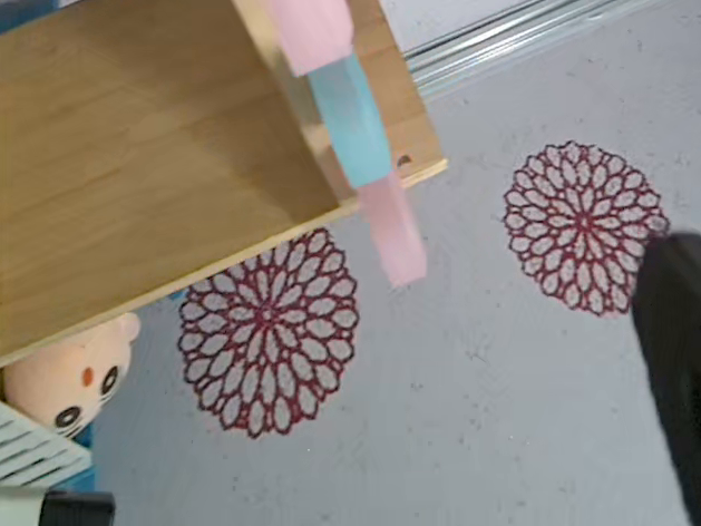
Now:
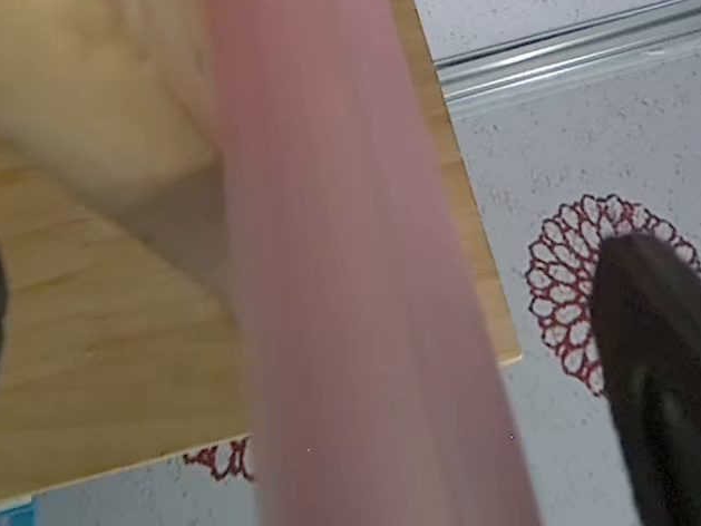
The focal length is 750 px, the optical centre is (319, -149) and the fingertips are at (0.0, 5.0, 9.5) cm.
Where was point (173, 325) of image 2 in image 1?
[201, 186]
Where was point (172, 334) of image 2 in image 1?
[201, 192]
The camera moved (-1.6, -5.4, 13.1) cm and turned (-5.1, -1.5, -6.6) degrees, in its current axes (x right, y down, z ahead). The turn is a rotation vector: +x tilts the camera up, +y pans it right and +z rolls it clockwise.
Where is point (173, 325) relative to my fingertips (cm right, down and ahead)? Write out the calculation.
Match in image 1: (201, 186)
Lens distortion: small
Corrected for the turn = (201, 186) rotated by (5.1, 1.5, 6.6) degrees = (192, 94)
Disparity in y = 94 - 325 = -231 px
Pixels from centre = 94 - (-149) = 243 px
Depth = (focal length · move down - pixels from centre · move ahead) / disparity = (750 · (-5.4) - 243 · 13.1) / (-231) = (-4050 - 3183.3) / (-231) = -7233.3 / (-231) = 31.3 cm
Right of the camera ≈ -6.0 cm
Down from the camera ≈ 18.6 cm
From the fingertips = (right, down, depth) - fingertips = (-6.0, 18.6, 31.3) - (0.0, 5.0, 9.5) = (-6.0, 13.6, 21.8) cm
Between the fingers? no
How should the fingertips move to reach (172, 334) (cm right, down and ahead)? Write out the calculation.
Match in image 1: (201, 192)
Lens distortion: small
Corrected for the turn = (201, 192) rotated by (5.1, 1.5, 6.6) degrees = (192, 99)
Disparity in y = 99 - 334 = -235 px
Pixels from centre = 99 - (-149) = 248 px
Depth = (focal length · move down - pixels from centre · move ahead) / disparity = (750 · (-5.4) - 248 · 13.1) / (-235) = (-4050 - 3248.8) / (-235) = -7298.8 / (-235) = 31.1 cm
Right of the camera ≈ -6.1 cm
Down from the camera ≈ 18.8 cm
From the fingertips = (right, down, depth) - fingertips = (-6.1, 18.8, 31.1) - (0.0, 5.0, 9.5) = (-6.1, 13.8, 21.6) cm
Between the fingers? no
